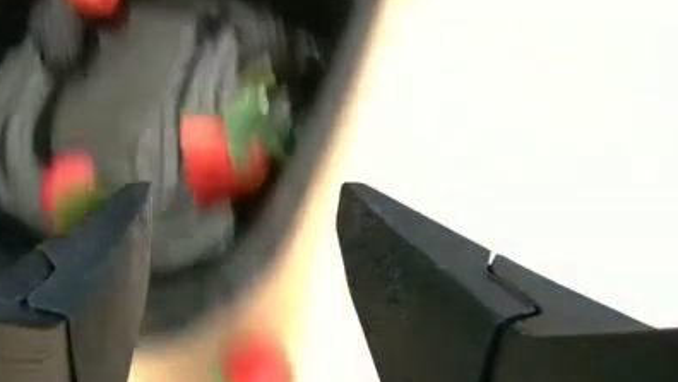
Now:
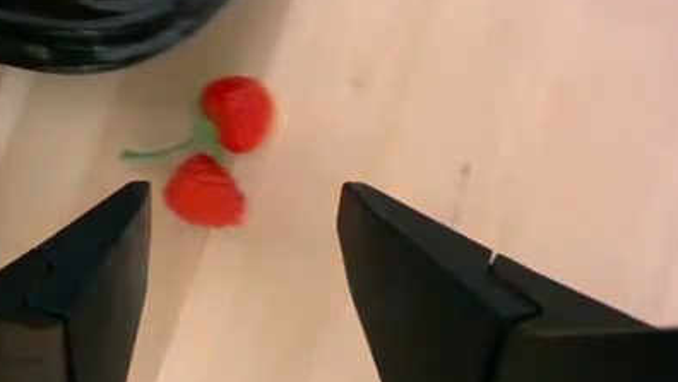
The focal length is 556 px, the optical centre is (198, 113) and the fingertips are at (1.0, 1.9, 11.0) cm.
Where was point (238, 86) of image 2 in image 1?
[262, 356]
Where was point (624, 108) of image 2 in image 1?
out of view
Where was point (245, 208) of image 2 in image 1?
out of view
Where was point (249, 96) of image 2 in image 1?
[271, 369]
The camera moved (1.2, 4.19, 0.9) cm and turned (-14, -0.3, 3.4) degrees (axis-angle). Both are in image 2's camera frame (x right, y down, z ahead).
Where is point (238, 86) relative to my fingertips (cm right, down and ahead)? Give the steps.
Same point in image 1: (262, 356)
Lens distortion: small
Without the rotation = (262, 356) rotated by (14, 0.3, -3.4) degrees = (270, 203)
Parallax in y = 203 - 86 = 117 px
Pixels from centre = 203 - 113 = 90 px
Depth = (focal length * move down - pixels from centre * move ahead) / parallax = (556 * 4.19 - 90 * 0.9) / 117 = (2329.64 - 81) / 117 = 2248.64 / 117 = 19.2 cm
Right of the camera = (x - centre x) * depth / focal length = (238 - 198) * 19.2 / 556 = 1.4 cm
Down from the camera = (y - centre y) * depth / focal length = (86 - 113) * 19.2 / 556 = -0.9 cm
Offset = (right, down, depth) - fingertips = (1.4, -0.9, 19.2) - (1.0, 1.9, 11.0) = (0.4, -2.8, 8.2) cm
If I closed now, would that point be between the fingertips? no
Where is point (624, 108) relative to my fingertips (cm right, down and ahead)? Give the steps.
Same point in image 1: out of view, so can't triangulate
Estimated depth ~ 17.9 cm
Right of the camera ~ 13.9 cm
Down from the camera ~ -0.1 cm
Offset = (right, down, depth) - fingertips = (13.9, -0.1, 17.9) - (1.0, 1.9, 11.0) = (12.9, -2.0, 6.9) cm
If I closed now, would that point be between the fingertips? no
